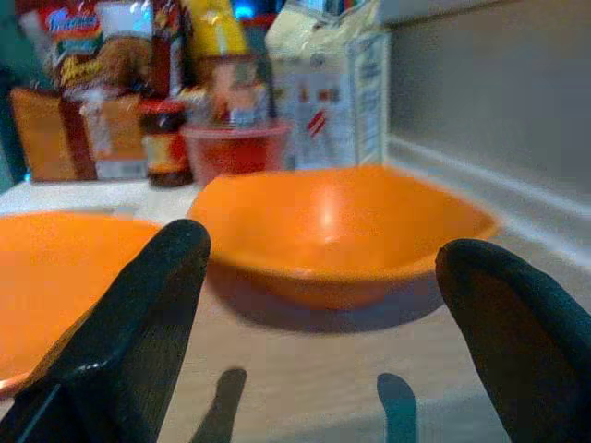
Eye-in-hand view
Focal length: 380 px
(1) Which sits further from the lens, the spot at (207,381) or the spot at (317,117)?
A. the spot at (207,381)
B. the spot at (317,117)
Solution: B
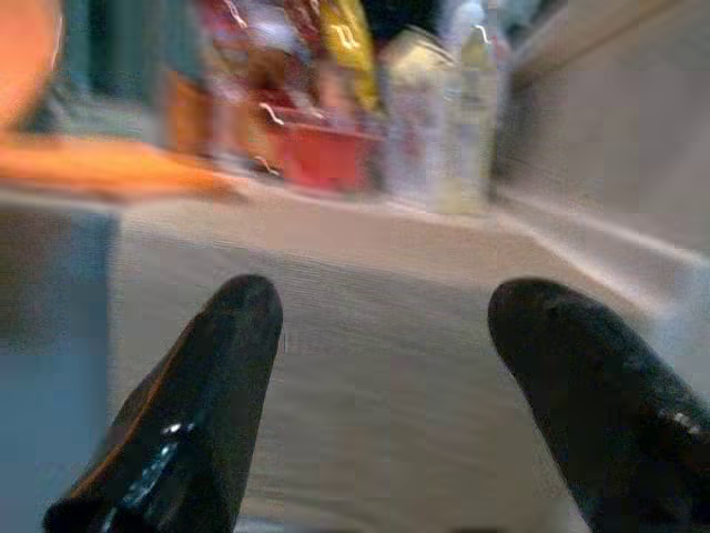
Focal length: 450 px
(2) Which sits further from the lens, the spot at (119,197) or the beige counter at (366,289)?
A. the beige counter at (366,289)
B. the spot at (119,197)
Solution: B
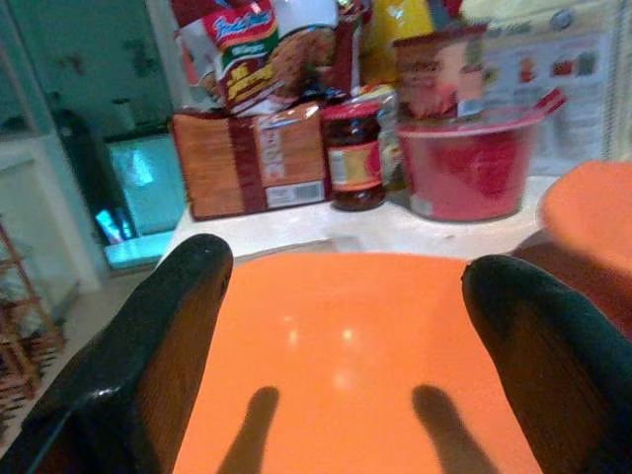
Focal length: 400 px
(3) Which sits further from the lens, the spot at (249,178) or the plate at (336,336)?
A. the spot at (249,178)
B. the plate at (336,336)
Solution: A
